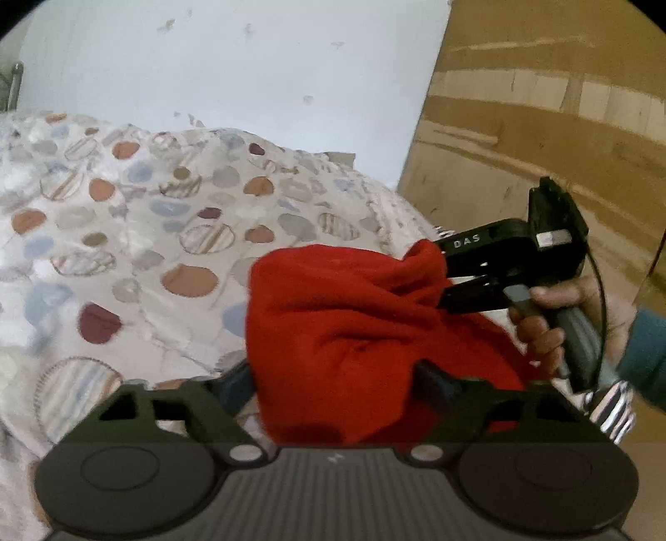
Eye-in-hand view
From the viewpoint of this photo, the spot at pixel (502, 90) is 89.6 cm away.
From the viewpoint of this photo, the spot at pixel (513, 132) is 87.8 cm away.
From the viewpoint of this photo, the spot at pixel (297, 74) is 119.4 cm away.
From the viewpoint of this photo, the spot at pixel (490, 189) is 100.3 cm away.
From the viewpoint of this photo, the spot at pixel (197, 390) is 8.7 cm away.
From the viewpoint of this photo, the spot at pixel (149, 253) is 33.1 cm away.
